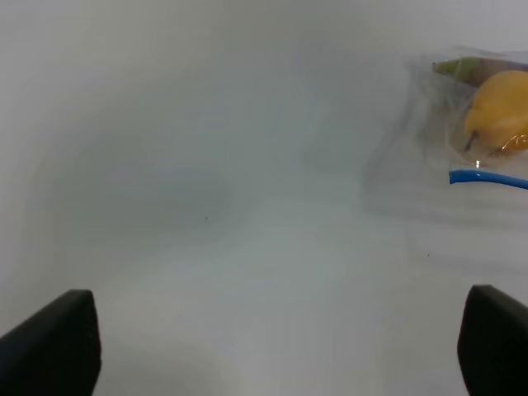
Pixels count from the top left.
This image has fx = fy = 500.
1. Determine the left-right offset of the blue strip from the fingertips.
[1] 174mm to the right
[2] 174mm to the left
1
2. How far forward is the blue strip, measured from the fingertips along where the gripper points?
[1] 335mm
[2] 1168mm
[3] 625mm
1
